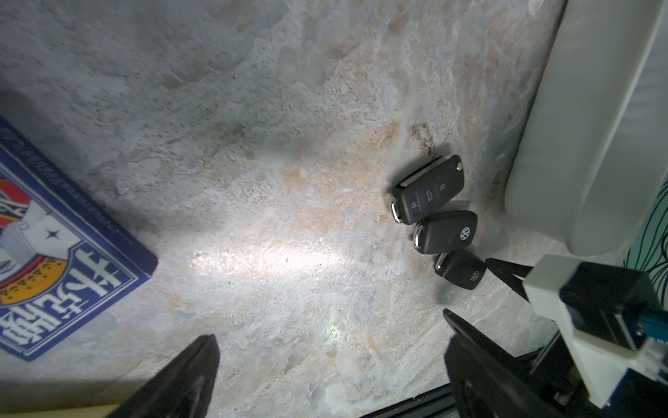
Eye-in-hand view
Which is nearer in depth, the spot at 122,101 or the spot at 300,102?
The spot at 122,101
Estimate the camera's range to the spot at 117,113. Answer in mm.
105 mm
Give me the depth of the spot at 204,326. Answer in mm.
151 mm
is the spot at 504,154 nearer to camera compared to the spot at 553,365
No
